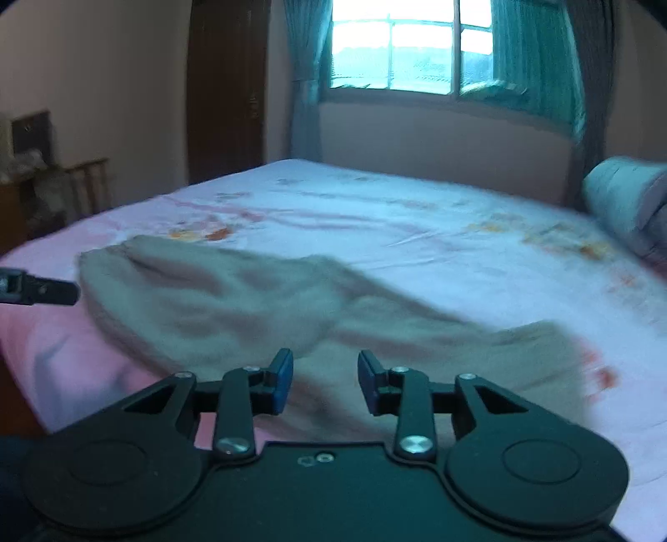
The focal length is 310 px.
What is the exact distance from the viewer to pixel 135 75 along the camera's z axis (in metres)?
1.572

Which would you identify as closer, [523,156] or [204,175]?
[523,156]

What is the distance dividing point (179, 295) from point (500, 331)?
368 mm

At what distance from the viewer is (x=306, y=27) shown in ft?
4.573

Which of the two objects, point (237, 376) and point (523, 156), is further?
point (523, 156)

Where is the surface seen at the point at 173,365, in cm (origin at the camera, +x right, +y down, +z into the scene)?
(-13.4, 7.0, 23.8)

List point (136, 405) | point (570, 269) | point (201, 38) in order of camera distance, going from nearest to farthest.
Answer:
point (136, 405) → point (570, 269) → point (201, 38)

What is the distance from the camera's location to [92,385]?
0.206 meters

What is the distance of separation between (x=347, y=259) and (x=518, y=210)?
0.732 m

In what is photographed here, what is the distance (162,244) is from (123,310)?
0.554ft

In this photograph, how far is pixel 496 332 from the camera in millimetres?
301

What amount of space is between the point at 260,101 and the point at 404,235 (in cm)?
179.4

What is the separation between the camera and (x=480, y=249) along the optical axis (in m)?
0.529

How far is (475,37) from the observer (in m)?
1.287

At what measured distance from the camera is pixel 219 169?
2169mm

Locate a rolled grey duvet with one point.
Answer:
(629, 204)

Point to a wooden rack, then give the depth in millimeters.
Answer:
(89, 186), 1516 millimeters

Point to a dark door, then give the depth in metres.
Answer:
(227, 84), 1.832 metres

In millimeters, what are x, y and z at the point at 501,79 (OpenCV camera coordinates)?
(1048, -1245, 1367)

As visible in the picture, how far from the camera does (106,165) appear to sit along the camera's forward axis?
5.400 feet

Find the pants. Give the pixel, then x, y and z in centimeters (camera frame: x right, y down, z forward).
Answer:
(234, 308), at (-10.1, 2.6, 32.1)
